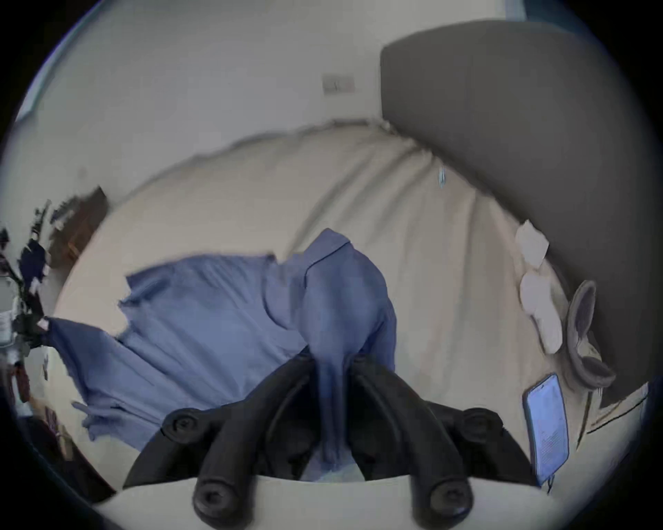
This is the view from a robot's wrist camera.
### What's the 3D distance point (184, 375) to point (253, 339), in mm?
About 120 millimeters

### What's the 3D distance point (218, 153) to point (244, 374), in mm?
About 1297 millimeters

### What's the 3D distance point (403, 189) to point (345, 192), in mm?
About 140 millimeters

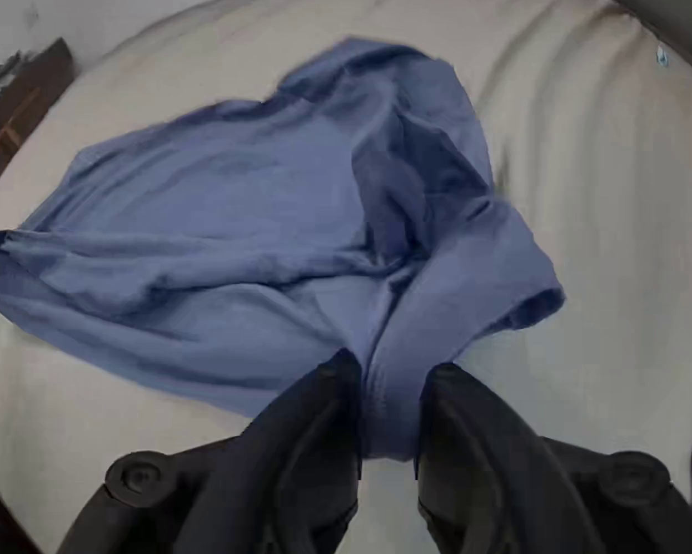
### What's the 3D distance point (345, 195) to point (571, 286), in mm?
About 168 millimeters

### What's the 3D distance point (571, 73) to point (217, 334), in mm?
About 432 millimeters

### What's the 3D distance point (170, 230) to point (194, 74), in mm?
About 373 millimeters

